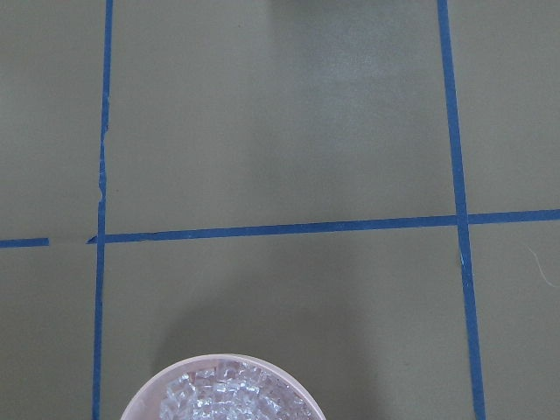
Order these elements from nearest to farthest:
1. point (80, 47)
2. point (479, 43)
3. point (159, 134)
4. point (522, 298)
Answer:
point (522, 298), point (479, 43), point (159, 134), point (80, 47)

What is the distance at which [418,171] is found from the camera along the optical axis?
418 mm

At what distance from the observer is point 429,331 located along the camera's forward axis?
1.303ft

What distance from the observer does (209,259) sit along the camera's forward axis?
0.453m

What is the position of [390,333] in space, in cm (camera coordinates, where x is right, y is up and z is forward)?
(11.0, -12.5, 40.4)

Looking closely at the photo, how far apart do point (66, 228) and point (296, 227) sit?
28.5cm

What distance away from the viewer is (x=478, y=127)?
41.2 centimetres

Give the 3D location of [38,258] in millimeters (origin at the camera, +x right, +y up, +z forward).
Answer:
(-299, -62, 499)

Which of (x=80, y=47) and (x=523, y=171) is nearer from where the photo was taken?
(x=523, y=171)

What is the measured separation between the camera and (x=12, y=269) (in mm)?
504

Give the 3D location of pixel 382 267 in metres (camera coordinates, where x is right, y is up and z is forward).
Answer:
(0.104, -0.060, 0.414)

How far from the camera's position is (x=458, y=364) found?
388mm

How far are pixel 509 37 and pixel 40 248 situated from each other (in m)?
0.585

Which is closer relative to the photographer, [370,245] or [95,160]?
[370,245]

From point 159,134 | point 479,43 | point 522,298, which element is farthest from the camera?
point 159,134

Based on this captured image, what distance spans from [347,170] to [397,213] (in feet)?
0.228

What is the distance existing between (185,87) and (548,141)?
1.296 feet

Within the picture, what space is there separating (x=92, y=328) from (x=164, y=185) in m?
0.186

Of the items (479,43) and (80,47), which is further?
(80,47)

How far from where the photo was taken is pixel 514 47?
414 millimetres

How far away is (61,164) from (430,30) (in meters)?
0.463

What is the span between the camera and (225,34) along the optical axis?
48.3 cm

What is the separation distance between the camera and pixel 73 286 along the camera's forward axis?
19.06 inches
